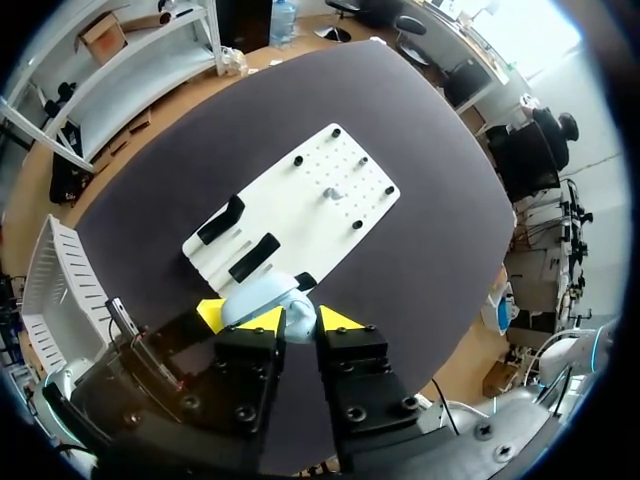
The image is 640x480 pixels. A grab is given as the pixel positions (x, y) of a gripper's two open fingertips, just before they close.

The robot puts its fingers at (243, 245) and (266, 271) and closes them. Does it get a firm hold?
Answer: Yes

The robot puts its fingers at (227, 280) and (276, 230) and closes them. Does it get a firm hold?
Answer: Yes

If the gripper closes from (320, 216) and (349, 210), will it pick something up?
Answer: No

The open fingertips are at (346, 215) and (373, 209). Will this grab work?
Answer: No

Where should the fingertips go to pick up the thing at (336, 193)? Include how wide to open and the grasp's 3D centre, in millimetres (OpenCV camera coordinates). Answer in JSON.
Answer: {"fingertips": [[315, 199], [345, 194]], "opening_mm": 43, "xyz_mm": [31, -49, 281]}

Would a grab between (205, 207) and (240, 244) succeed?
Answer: Yes

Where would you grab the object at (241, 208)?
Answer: [[213, 210], [235, 235]]

